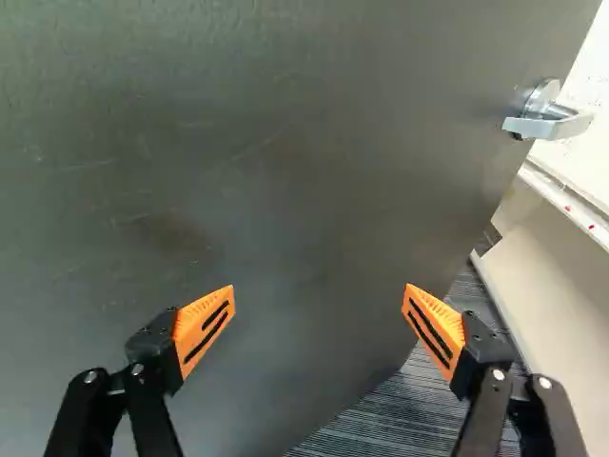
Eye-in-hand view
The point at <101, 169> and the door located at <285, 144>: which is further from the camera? the door located at <285, 144>
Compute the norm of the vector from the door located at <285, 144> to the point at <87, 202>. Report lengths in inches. about 5.7 inches
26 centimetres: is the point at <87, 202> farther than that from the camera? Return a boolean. false
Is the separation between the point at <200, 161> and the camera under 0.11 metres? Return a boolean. false
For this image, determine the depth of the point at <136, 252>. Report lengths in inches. about 7.0 inches
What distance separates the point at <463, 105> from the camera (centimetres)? about 26.5 centimetres
